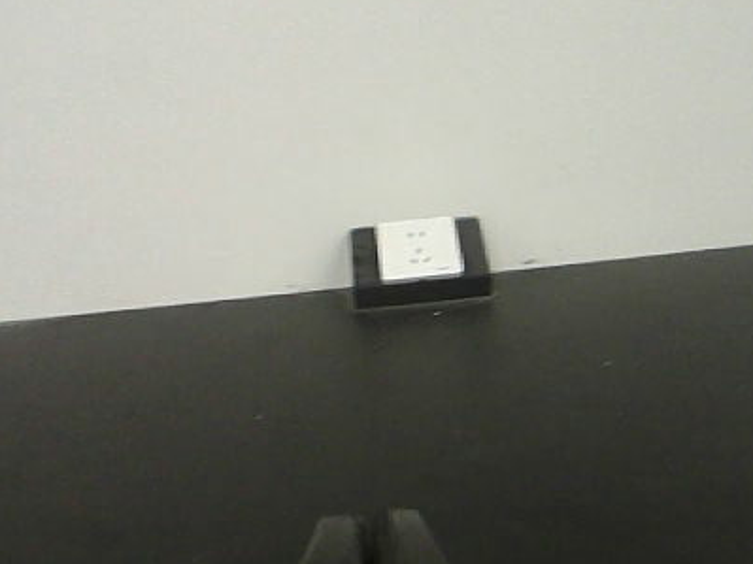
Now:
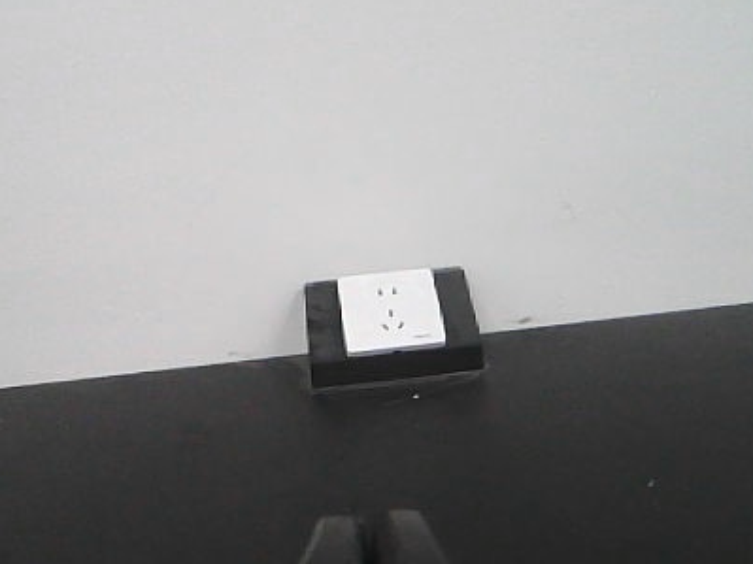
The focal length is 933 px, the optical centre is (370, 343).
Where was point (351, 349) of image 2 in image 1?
[387, 278]
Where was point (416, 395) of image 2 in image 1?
[438, 312]
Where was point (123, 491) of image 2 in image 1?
[214, 372]
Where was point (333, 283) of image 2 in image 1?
[372, 229]
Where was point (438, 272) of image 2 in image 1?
[458, 220]
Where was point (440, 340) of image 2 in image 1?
[458, 271]
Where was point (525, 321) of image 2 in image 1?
[529, 262]
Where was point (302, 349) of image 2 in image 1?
[348, 283]
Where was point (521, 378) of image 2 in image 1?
[522, 301]
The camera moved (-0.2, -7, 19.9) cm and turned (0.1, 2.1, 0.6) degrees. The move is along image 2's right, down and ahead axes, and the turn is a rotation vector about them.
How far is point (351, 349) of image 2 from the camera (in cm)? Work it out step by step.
Match in image 1: (387, 278)
Lens distortion: small
Without the rotation = (387, 278) rotated by (-0.1, -2.1, -0.6) degrees = (352, 280)
Parallax in y = 280 − 349 = -69 px
Pixels from centre = 280 − 343 = -63 px
Depth = (focal length × move down − pixels from centre × move ahead) / parallax = (933 × (-7) − (-63) × 19.9) / (-69) = (-6531 − (-1253.7)) / (-69) = -5277.3 / (-69) = 76.5 cm
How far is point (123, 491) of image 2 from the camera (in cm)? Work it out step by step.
Match in image 1: (214, 372)
Lens distortion: small
Without the rotation = (214, 372) rotated by (-0.1, -2.1, -0.6) degrees = (179, 376)
Parallax in y = 376 − 491 = -115 px
Pixels from centre = 376 − 343 = 33 px
Depth = (focal length × move down − pixels from centre × move ahead) / parallax = (933 × (-7) − 33 × 19.9) / (-115) = (-6531 − 656.7) / (-115) = -7187.7 / (-115) = 62.5 cm
